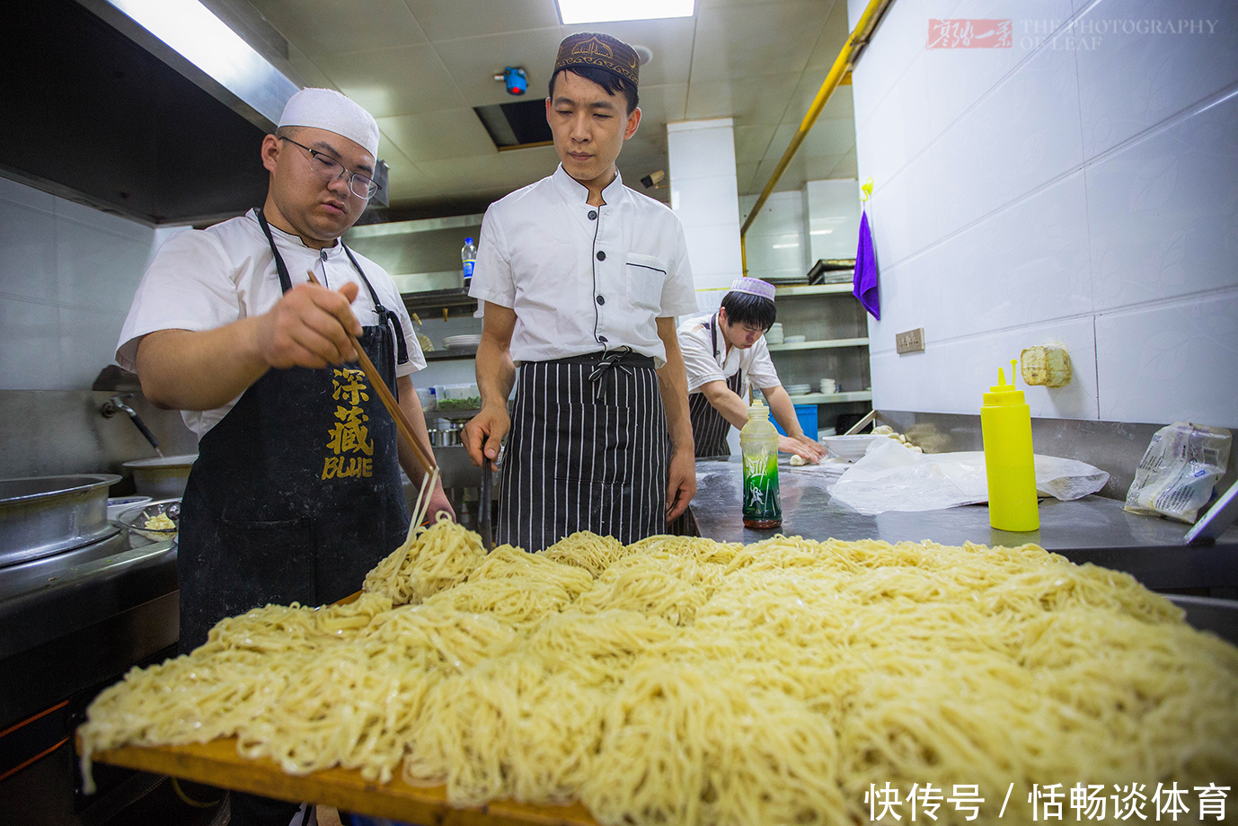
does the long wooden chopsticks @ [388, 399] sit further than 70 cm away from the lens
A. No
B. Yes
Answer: B. Yes
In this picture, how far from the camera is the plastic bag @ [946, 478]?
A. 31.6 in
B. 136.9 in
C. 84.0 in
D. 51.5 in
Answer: D. 51.5 in
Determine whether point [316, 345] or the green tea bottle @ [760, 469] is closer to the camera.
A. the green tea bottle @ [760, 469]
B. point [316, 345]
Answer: B. point [316, 345]
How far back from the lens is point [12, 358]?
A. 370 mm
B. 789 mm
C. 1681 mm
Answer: C. 1681 mm
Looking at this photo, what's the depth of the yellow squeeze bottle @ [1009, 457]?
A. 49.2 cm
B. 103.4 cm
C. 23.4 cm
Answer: B. 103.4 cm
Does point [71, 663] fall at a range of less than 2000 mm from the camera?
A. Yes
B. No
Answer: A. Yes
